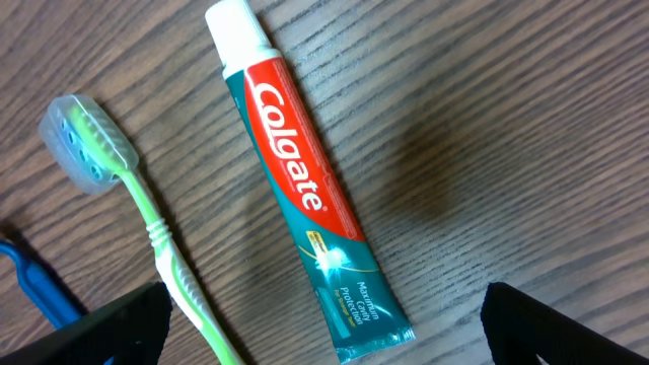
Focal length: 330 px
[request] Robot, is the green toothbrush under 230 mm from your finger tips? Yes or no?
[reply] yes
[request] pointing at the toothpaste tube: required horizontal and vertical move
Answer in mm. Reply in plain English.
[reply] 19 mm to the right and 37 mm down in the gripper's own frame.
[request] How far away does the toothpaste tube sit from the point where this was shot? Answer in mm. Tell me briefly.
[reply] Depth: 133 mm.
